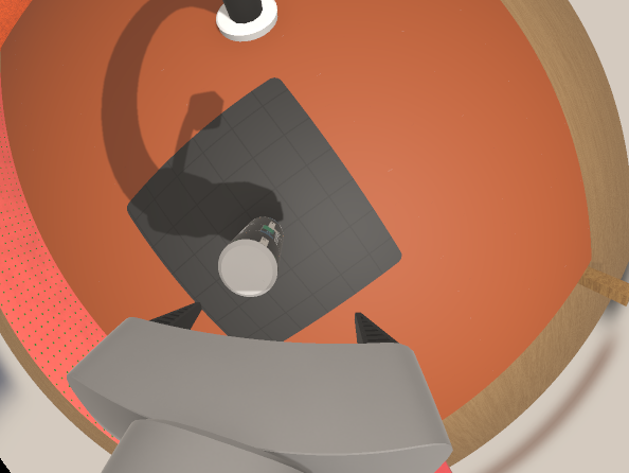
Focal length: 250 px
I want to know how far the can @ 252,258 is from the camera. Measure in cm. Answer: 20.0 cm
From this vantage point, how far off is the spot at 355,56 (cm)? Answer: 28.4 cm
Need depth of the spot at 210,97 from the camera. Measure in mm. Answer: 282 mm
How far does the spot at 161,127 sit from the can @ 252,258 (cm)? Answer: 25.7 cm
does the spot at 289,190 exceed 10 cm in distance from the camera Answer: Yes
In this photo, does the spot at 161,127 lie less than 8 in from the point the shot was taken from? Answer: No
